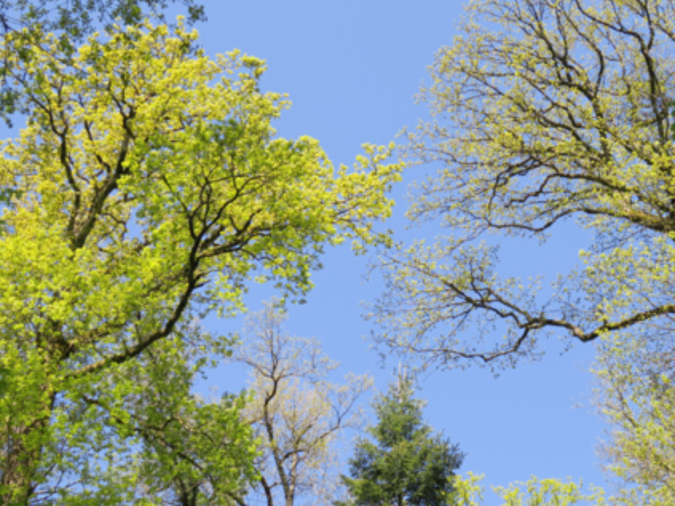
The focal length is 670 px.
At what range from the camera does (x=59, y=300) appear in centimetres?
1061

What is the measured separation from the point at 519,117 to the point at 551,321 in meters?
4.81

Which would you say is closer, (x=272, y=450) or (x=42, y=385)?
(x=42, y=385)

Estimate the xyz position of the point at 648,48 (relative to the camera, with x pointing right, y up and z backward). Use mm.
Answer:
(6656, 4376, -13737)

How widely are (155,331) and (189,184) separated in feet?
9.01

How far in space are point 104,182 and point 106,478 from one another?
21.1 ft

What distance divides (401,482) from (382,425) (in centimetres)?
173

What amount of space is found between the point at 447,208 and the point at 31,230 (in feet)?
27.3

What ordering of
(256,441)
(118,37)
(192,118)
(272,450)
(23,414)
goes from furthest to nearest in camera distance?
(272,450), (192,118), (256,441), (23,414), (118,37)

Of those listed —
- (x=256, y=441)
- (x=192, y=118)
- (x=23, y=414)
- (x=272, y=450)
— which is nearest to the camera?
(x=23, y=414)

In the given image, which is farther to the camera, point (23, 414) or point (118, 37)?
point (23, 414)

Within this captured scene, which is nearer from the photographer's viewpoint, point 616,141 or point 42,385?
point 42,385

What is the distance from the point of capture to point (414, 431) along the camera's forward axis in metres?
18.3

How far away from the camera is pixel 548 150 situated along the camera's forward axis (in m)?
14.0

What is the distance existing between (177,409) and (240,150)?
4.45 m

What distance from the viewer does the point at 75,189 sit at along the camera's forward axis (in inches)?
559

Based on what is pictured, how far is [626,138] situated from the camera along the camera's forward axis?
515 inches

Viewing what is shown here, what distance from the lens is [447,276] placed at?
13509 millimetres

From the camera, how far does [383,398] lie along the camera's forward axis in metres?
19.0

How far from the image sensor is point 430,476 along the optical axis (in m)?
17.1

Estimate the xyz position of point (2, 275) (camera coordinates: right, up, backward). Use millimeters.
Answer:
(-5142, -333, -10971)

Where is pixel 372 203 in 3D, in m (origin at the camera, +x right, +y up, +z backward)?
(0.71, 1.00, -13.46)

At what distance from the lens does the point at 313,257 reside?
475 inches
